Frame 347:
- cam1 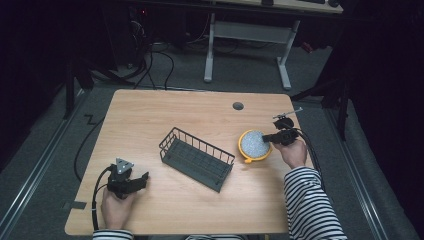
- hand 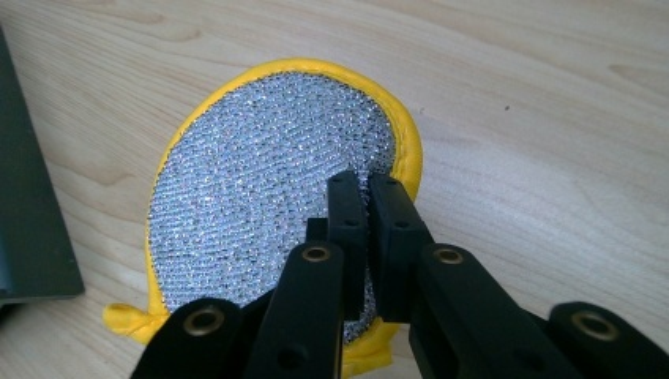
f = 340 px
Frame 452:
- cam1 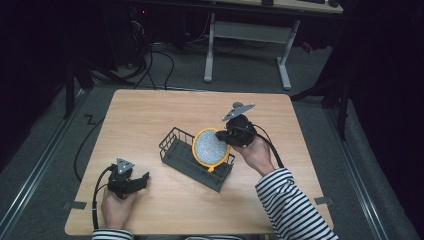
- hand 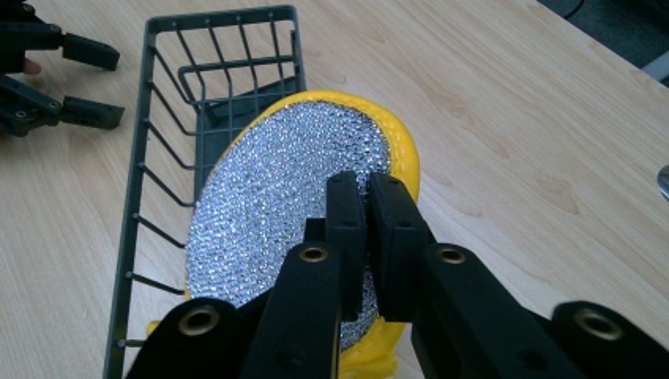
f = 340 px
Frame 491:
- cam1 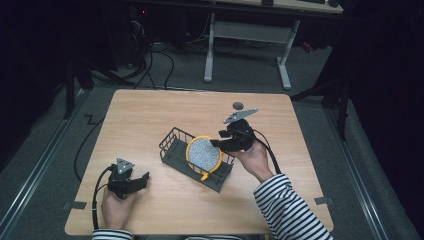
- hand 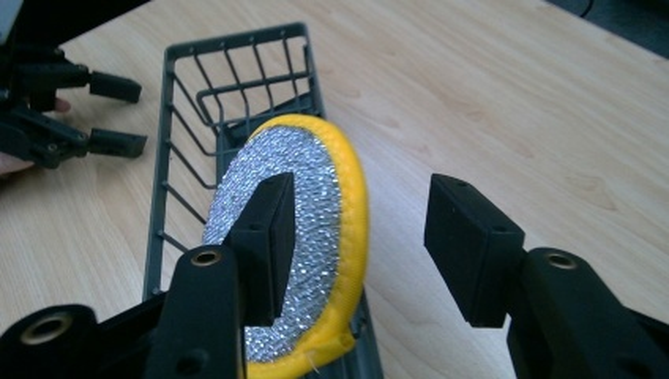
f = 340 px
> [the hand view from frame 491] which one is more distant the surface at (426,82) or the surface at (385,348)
surface at (426,82)
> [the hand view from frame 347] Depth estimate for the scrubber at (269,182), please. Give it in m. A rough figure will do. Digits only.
0.13
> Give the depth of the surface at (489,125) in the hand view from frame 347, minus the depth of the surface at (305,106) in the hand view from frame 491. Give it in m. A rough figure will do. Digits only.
-0.10
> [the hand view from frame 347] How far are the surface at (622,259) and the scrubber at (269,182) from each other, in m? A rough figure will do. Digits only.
0.15
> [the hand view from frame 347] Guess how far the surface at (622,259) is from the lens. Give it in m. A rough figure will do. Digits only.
0.14
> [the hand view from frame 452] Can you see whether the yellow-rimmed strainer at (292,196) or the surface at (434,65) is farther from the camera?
surface at (434,65)
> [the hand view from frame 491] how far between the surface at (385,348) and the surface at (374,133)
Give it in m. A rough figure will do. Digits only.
0.17
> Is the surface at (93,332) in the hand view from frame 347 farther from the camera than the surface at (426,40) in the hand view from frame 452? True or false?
false
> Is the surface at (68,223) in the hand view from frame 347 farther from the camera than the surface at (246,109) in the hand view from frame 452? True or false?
false
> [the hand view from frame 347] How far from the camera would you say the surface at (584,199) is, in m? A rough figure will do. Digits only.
0.15
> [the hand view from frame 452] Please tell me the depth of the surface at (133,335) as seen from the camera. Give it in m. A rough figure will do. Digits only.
0.23
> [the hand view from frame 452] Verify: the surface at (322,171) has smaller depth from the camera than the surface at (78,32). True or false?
true
